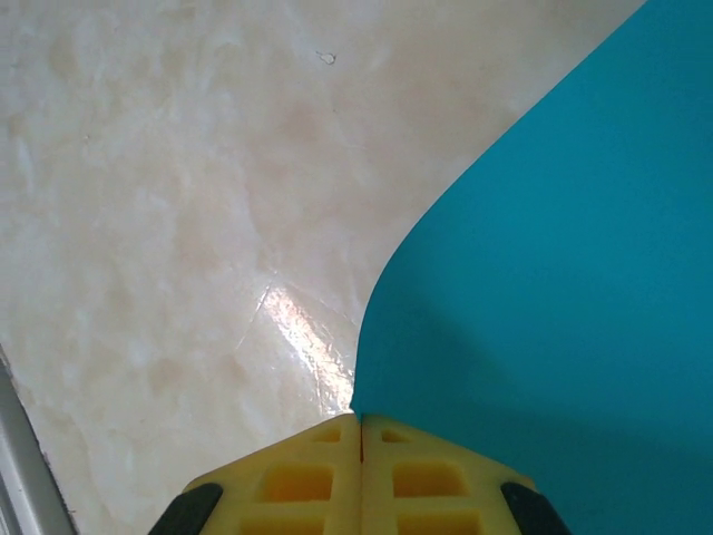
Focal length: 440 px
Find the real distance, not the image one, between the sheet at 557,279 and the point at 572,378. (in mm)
20 mm
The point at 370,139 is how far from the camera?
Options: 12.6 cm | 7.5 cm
12.6 cm
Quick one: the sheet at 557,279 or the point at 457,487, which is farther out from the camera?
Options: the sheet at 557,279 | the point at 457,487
the sheet at 557,279
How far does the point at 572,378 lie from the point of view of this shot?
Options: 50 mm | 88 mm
88 mm
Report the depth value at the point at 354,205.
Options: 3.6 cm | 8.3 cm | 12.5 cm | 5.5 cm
12.5 cm
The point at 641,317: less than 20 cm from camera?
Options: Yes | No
Yes
